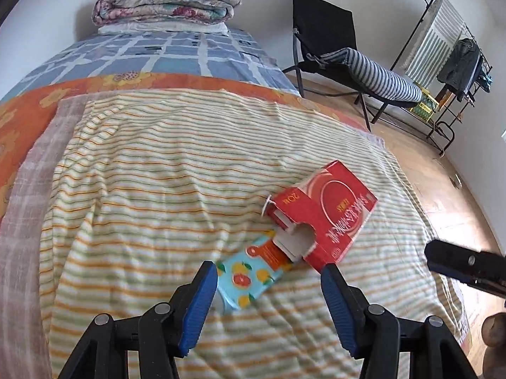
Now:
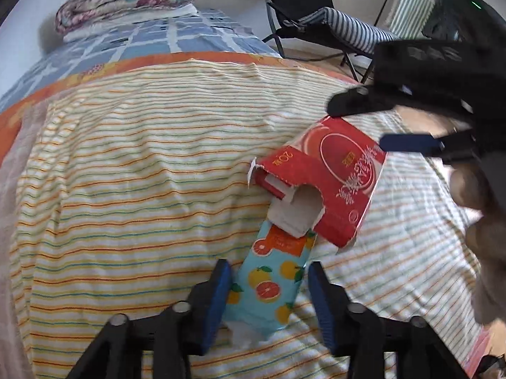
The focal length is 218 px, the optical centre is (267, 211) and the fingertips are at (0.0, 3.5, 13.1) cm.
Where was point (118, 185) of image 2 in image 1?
[156, 195]
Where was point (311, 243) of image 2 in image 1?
[289, 267]
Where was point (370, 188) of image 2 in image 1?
[354, 231]
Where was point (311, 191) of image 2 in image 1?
[308, 229]
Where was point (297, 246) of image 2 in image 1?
[278, 265]
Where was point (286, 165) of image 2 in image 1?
[292, 205]
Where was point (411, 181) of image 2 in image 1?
[397, 225]
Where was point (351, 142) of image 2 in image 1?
[348, 190]
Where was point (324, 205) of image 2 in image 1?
[316, 241]
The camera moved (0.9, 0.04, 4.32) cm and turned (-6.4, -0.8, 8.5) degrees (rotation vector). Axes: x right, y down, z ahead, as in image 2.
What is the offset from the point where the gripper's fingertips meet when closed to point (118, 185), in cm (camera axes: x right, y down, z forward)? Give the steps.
In image 1: (156, 195)
Lens distortion: too large to triangulate
Depth by eye ≈ 12.7 cm
Right of the camera ≈ -10.5 cm
Down from the camera ≈ -1.8 cm
From the fingertips = (right, down, depth) - fingertips = (-10.5, -1.8, 12.7) - (0.0, 3.5, 13.1) = (-10.5, -5.3, -0.4) cm
Is that point where the fingertips would close? no
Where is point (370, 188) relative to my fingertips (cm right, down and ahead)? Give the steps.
In image 1: (354, 231)
Lens distortion: small
Without the rotation = (354, 231) rotated by (6.4, 0.8, -8.5) degrees = (358, 193)
Parallax in x = 358 - 370 = -12 px
Pixels from centre = 358 - 267 = 91 px
Depth = (focal length × move right - pixels from centre × move ahead) / parallax = (218 × 0.9 - 91 × 4.32) / (-12) = (196.2 - 393.12) / (-12) = -196.92 / (-12) = 16.4 cm
Right of the camera ≈ 8.4 cm
Down from the camera ≈ -1.9 cm
From the fingertips = (right, down, depth) - fingertips = (8.4, -1.9, 16.4) - (0.0, 3.5, 13.1) = (8.4, -5.4, 3.3) cm
Is that point where the fingertips would close? no
